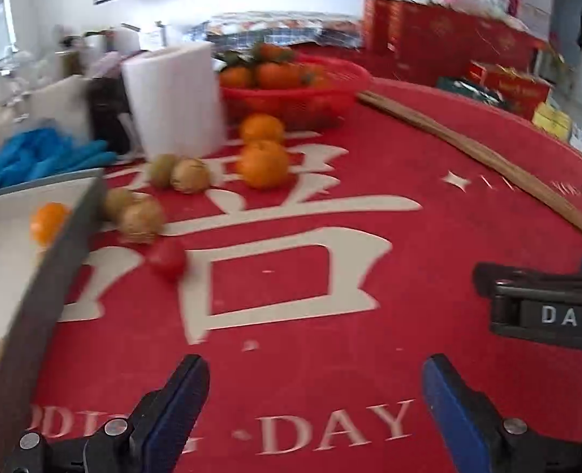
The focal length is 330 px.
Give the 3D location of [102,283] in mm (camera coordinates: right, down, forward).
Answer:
(-117, 26, 179)

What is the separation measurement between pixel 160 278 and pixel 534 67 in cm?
283.1

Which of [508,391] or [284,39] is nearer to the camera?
[508,391]

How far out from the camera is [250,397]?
0.129 metres

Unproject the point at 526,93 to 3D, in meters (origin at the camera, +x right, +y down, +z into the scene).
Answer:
(1.143, -0.756, 1.235)

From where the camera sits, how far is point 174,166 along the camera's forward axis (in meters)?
0.242

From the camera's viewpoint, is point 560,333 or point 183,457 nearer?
point 560,333

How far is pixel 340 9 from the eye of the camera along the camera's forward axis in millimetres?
1567

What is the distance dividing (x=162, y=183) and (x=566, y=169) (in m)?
0.426

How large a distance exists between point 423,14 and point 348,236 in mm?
1430

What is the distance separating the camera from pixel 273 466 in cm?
10.6

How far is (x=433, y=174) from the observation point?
25.7cm

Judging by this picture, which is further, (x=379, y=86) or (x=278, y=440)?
(x=379, y=86)

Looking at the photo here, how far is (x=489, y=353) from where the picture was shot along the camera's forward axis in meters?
0.136

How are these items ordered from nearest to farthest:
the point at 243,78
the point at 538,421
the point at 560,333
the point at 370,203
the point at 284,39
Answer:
the point at 560,333, the point at 538,421, the point at 370,203, the point at 243,78, the point at 284,39

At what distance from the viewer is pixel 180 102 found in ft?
0.804

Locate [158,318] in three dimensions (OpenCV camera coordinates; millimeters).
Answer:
(-70, 41, 160)

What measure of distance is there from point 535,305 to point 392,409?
7.3cm

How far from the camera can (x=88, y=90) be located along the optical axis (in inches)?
10.01

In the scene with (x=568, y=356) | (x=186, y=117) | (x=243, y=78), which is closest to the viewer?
(x=568, y=356)

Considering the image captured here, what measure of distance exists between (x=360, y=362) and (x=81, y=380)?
14.1 centimetres

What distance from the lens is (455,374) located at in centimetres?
8.5
